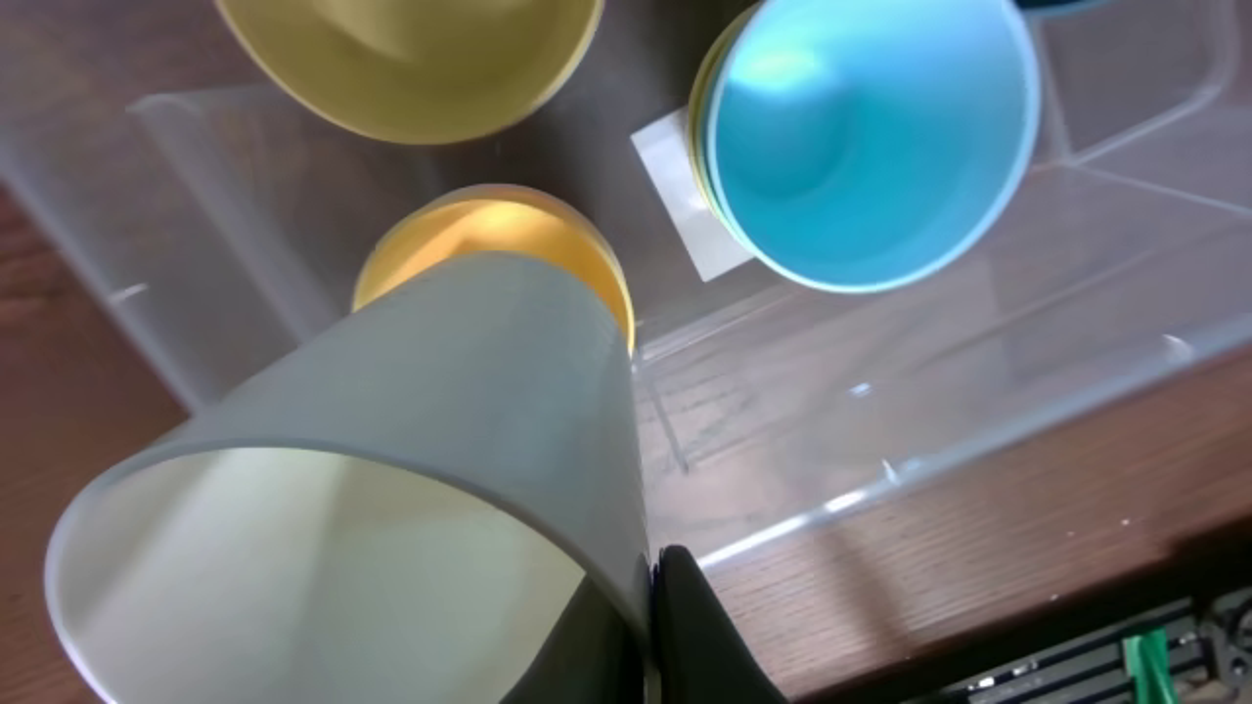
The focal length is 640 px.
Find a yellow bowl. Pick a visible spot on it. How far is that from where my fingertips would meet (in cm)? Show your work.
Where the fingertips would meet: pixel (624, 578), depth ≈ 9.5 cm
Yellow bowl: pixel (423, 71), depth ≈ 23.5 cm
Ahead = object depth − fingertip depth = 23.5 − 9.5 = 14.0 cm
Right of the fingertips ≈ -7.6 cm
Down from the fingertips ≈ -13.9 cm
Straight-line distance = √(ahead² + right² + down²) = √(14.0² + (-7.6)² + (-13.9)²) = 21.1 cm
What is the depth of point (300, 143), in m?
0.263
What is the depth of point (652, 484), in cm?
32.5
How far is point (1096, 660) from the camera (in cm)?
35.3
